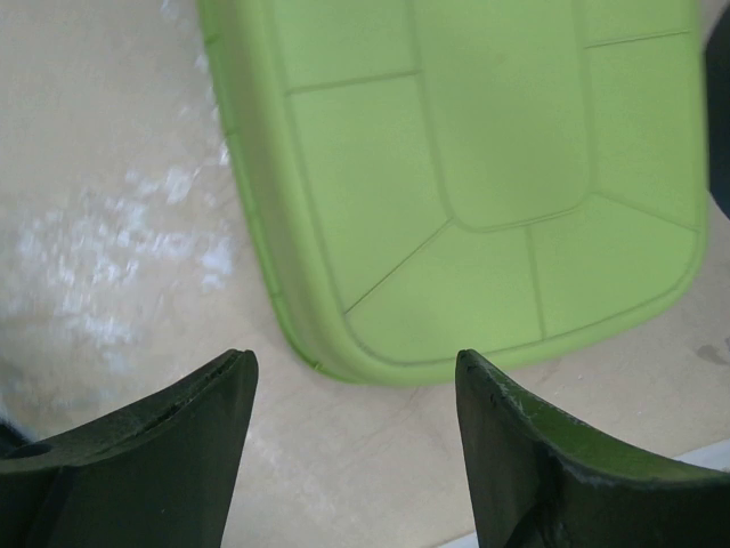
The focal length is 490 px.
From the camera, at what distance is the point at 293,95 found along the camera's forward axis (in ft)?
0.721

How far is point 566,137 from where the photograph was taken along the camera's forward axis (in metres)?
0.249

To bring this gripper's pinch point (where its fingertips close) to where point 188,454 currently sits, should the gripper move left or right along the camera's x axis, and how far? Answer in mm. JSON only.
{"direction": "left", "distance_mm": 31}

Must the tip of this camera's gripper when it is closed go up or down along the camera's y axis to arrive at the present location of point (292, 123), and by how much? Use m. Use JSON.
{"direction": "up", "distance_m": 0.093}

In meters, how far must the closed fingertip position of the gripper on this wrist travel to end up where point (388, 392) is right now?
0.192

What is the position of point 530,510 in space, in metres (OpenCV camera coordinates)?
(0.027, 0.038, 0.077)

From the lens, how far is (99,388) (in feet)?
0.976

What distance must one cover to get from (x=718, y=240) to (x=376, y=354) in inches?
11.90

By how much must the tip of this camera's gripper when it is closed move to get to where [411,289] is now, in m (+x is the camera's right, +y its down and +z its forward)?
(0.026, -0.018, 0.094)

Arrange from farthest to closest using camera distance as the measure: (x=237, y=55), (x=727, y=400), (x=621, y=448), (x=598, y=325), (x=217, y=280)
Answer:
(x=727, y=400) → (x=217, y=280) → (x=598, y=325) → (x=237, y=55) → (x=621, y=448)

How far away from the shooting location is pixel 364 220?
233 mm

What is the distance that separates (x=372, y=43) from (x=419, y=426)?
0.242 m

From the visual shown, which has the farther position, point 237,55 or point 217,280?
point 217,280

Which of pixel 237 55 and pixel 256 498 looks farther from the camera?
pixel 256 498

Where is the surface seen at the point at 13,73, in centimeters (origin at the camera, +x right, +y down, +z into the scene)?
(-19.1, -10.9, 27.2)

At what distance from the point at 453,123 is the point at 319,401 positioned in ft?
0.632

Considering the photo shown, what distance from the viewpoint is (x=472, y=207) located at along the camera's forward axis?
24.3 cm

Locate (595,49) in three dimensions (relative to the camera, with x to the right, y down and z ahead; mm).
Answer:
(118, -114, 246)

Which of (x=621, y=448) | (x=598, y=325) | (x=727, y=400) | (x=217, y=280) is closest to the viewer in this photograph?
(x=621, y=448)

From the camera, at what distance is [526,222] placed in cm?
25.0

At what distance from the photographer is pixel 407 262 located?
0.788 feet

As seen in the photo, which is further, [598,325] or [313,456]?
[313,456]

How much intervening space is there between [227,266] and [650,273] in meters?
0.246

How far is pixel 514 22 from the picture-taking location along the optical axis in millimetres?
237

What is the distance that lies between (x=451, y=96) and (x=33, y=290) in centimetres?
25.5

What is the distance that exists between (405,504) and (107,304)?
236mm

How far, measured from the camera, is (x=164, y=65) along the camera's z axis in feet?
0.932
